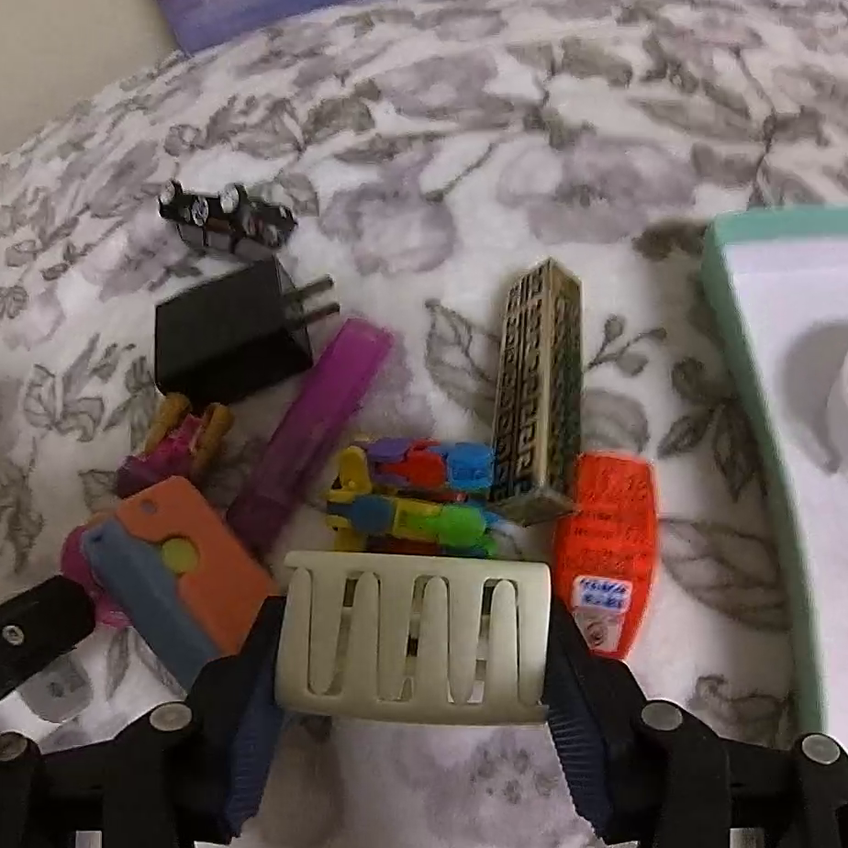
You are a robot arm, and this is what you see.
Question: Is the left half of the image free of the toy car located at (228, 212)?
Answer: no

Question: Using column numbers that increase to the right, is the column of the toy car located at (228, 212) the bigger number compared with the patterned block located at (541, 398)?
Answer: no

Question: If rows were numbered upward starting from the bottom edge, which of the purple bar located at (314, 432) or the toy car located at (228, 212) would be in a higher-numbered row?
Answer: the toy car

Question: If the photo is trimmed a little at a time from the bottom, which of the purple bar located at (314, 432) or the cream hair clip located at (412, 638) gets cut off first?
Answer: the cream hair clip

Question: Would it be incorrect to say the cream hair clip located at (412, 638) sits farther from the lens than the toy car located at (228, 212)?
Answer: yes

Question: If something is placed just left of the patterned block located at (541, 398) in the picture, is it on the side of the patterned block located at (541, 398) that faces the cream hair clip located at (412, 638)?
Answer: yes

